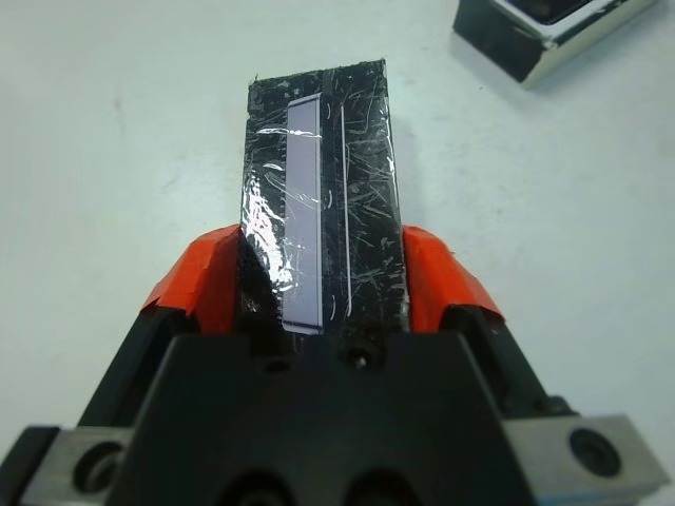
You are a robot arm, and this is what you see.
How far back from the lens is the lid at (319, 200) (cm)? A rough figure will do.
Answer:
11 cm
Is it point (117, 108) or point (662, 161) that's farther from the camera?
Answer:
Point (117, 108)
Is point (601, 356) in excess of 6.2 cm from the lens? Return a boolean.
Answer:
True
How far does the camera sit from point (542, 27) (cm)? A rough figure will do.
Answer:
12 cm
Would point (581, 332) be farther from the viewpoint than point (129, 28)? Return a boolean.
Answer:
False
